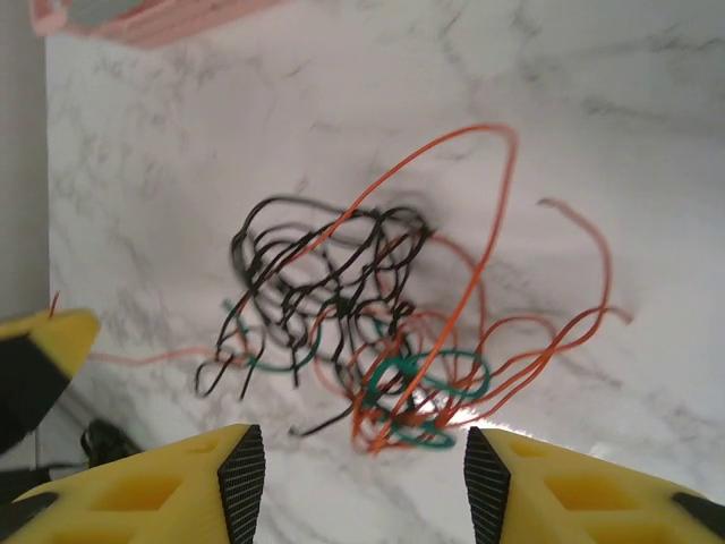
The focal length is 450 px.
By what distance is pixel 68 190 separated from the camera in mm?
525

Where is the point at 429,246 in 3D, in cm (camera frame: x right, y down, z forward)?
(3.4, -1.5, 22.9)

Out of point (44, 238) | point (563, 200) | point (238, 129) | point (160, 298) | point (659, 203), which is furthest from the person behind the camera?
point (44, 238)

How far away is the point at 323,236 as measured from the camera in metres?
0.267

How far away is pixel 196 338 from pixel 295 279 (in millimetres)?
134

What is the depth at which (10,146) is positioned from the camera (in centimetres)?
57.1

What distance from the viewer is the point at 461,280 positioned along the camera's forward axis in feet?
0.721

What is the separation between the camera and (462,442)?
22.6 cm

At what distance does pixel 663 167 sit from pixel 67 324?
0.310 meters

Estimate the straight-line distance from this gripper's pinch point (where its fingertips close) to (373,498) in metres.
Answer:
0.197

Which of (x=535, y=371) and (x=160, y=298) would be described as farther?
(x=160, y=298)

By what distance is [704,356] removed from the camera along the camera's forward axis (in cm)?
16.2

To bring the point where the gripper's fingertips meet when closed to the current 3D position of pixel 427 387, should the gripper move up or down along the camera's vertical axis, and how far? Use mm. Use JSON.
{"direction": "down", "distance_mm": 20}

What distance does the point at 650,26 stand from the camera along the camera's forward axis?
165 millimetres

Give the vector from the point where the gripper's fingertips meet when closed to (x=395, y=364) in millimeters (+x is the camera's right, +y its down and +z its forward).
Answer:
(17, 10, 137)

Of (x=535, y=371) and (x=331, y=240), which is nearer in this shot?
(x=535, y=371)

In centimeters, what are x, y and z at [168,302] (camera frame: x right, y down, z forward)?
(-17.4, 2.4, 39.8)

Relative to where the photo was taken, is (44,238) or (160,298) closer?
(160,298)

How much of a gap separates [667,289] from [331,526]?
0.792ft

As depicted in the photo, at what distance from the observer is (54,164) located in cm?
54.5

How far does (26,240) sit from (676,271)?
0.722 metres

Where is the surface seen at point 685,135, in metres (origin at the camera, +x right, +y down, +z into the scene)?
(0.117, -0.051, 0.161)

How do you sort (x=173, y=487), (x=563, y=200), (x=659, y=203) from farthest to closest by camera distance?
1. (x=563, y=200)
2. (x=659, y=203)
3. (x=173, y=487)

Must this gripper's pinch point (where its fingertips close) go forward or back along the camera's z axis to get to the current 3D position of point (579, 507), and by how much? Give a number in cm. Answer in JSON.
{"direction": "back", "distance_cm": 2.1}

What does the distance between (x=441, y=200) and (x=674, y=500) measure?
17.6 cm

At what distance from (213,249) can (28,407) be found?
0.508ft

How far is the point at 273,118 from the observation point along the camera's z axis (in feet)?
0.969
